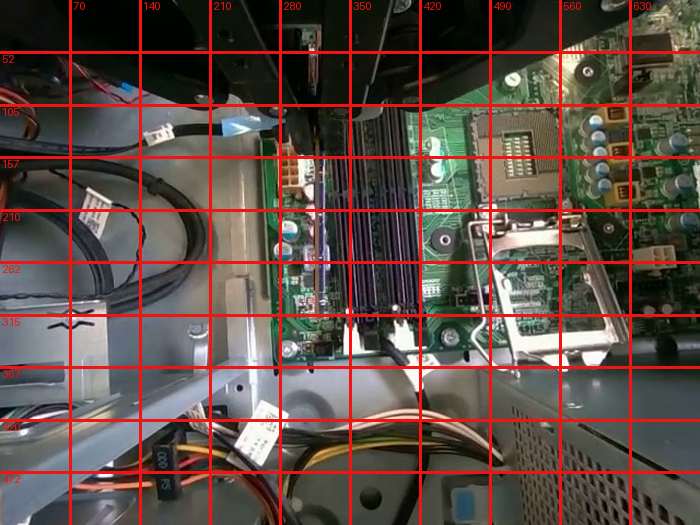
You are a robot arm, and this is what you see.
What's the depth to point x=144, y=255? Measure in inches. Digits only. 8.4
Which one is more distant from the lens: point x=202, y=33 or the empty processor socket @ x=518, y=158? empty processor socket @ x=518, y=158
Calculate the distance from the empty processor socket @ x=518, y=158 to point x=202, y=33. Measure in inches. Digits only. 6.3
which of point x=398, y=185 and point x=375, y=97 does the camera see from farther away point x=398, y=185
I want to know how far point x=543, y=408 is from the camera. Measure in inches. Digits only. 5.1
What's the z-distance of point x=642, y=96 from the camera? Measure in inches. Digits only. 7.9
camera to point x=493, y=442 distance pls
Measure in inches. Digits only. 7.2
